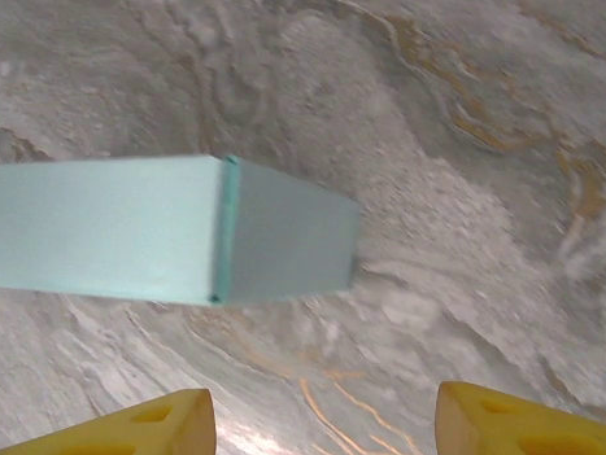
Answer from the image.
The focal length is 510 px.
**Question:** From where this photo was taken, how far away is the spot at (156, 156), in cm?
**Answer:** The spot at (156, 156) sits about 28.0 cm away.

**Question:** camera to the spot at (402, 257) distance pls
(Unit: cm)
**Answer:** Estimated at 21.9 cm.

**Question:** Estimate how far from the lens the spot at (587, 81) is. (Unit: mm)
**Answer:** 192 mm from the camera.

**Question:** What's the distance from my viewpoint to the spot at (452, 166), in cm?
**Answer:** Depth: 21.2 cm.

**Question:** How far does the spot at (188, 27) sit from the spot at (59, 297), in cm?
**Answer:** I'd say 17.4 cm.

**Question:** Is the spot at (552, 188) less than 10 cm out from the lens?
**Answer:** no

